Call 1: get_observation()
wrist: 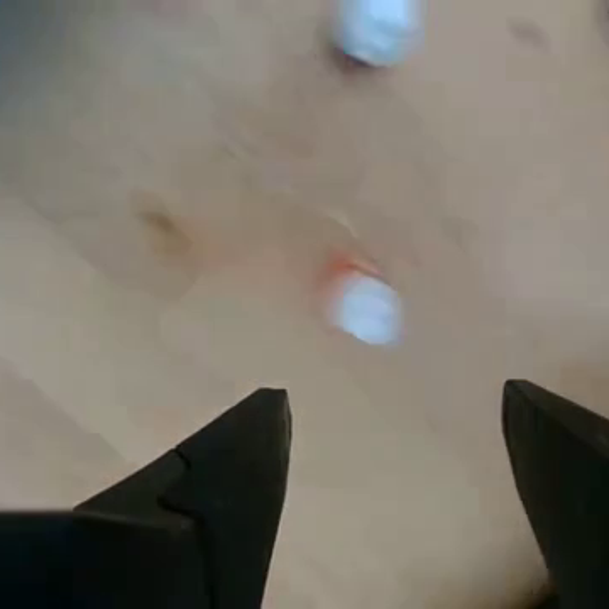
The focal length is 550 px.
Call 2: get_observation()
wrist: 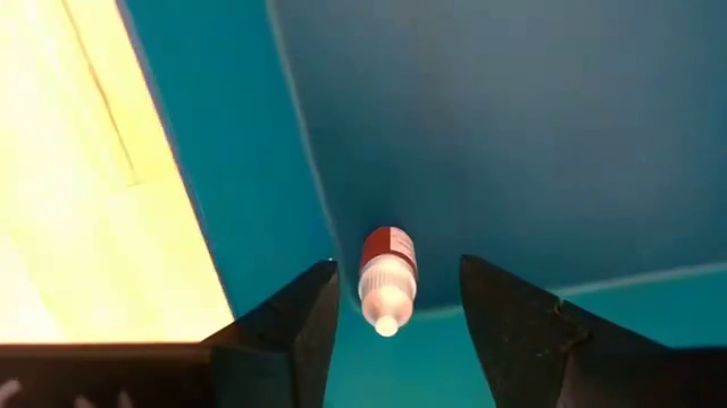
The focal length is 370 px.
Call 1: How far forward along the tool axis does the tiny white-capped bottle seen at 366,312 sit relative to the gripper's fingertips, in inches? 3.3 inches
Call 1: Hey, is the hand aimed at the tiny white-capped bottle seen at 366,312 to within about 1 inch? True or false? True
